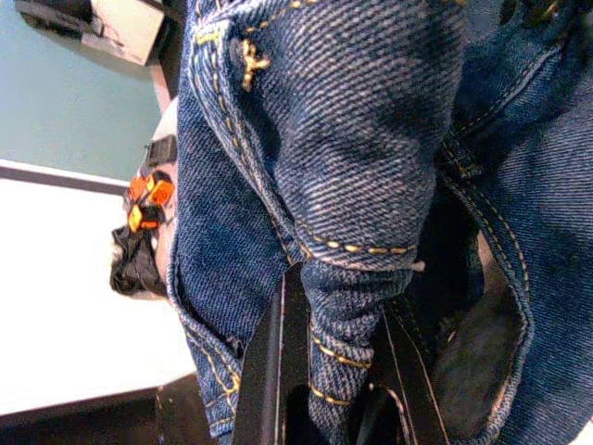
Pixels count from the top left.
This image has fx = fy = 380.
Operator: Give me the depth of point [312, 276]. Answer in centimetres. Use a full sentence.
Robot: Point [312, 276] appears at a camera distance of 6.6 centimetres.
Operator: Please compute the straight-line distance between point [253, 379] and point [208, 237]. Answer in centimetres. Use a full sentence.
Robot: The Euclidean distance from point [253, 379] to point [208, 237] measures 4.7 centimetres.
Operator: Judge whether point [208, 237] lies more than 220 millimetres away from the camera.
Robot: nope
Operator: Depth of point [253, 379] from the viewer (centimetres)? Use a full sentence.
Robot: From where the picture was taken, point [253, 379] is about 6.9 centimetres away.
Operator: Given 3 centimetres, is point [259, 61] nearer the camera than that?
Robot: nope
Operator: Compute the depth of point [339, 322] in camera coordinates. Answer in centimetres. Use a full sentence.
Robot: The range from the camera to point [339, 322] is 6.5 centimetres.
